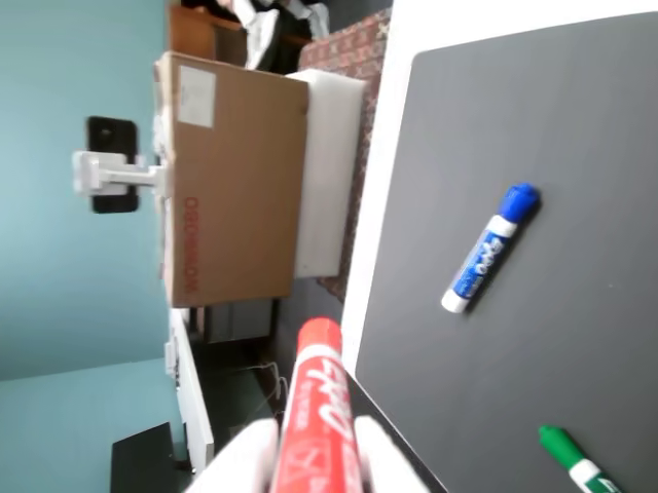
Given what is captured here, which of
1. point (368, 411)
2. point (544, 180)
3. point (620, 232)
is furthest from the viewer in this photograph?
point (368, 411)

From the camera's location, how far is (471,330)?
0.324 meters

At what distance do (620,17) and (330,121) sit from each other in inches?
20.21

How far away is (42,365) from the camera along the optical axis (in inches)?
109.19

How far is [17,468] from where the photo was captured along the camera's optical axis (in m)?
2.076

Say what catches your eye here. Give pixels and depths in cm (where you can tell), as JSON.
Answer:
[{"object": "blue-capped marker", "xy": [489, 249], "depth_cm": 28.3}, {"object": "red marker", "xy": [317, 406]}, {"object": "brown cardboard box", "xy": [229, 180], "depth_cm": 63.8}, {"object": "green marker", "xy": [571, 459], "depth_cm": 23.2}]

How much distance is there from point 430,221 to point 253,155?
1.284 feet

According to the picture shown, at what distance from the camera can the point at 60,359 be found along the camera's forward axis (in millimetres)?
2821

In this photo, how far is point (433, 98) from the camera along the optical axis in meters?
0.356

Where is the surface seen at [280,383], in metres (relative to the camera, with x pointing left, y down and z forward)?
(0.385, 1.085, 2.945)

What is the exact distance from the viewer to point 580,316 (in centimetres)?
24.0

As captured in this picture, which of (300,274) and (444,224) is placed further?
(300,274)

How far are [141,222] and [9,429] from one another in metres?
1.643

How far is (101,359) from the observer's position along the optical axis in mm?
2984

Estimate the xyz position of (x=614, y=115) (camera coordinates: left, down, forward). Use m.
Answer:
(-0.178, -0.085, 0.218)

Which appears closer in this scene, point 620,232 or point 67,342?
point 620,232

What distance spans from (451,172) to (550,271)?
0.128 meters

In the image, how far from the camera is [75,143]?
7.744ft
